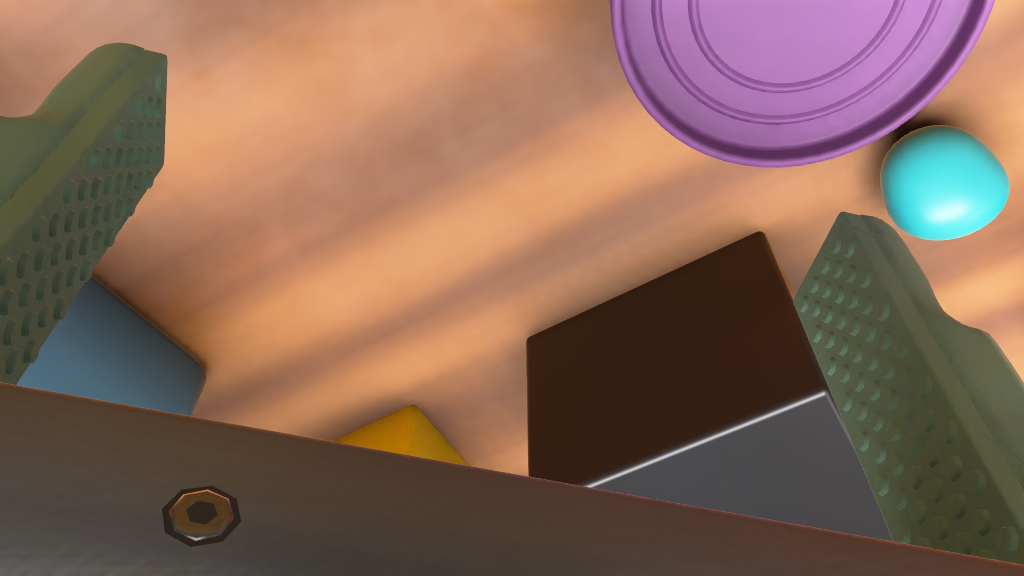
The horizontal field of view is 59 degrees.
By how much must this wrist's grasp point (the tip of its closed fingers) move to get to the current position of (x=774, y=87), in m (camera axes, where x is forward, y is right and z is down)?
(0.006, 0.046, -0.018)

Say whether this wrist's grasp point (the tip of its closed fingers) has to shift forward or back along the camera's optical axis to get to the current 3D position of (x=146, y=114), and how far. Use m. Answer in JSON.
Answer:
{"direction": "back", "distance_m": 0.018}

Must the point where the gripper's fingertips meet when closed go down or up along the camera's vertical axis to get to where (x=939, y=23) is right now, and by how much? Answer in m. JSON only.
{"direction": "up", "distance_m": 0.027}

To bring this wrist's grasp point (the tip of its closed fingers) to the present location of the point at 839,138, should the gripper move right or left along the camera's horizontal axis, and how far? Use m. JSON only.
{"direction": "right", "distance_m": 0.059}

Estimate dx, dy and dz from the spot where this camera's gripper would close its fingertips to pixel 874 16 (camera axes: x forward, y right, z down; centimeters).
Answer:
(-0.1, 6.1, -2.8)

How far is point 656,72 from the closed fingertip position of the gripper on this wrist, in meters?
0.03

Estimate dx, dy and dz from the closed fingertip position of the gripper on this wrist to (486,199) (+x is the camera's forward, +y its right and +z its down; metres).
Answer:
(0.106, -0.006, -0.008)

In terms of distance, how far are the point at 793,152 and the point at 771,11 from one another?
2.6cm

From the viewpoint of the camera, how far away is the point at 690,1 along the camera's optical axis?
14.9cm

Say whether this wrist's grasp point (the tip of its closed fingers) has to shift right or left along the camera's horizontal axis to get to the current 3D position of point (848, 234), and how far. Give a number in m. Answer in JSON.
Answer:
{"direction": "right", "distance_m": 0.056}

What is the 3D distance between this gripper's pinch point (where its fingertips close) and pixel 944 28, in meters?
0.08

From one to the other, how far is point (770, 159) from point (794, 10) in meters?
0.03

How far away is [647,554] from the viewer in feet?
0.21

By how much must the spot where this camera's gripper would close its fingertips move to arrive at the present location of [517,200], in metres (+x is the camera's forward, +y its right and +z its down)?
(0.107, 0.002, -0.008)

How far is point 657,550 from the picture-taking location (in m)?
0.07

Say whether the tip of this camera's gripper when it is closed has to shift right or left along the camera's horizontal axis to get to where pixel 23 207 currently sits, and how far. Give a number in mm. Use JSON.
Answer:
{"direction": "left", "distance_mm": 53}

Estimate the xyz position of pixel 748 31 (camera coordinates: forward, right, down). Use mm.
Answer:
(152, 40, -43)

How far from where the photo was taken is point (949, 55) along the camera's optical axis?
153 millimetres

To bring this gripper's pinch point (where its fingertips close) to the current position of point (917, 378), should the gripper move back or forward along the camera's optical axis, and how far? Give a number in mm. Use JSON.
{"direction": "back", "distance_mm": 29}

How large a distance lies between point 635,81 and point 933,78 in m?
0.05
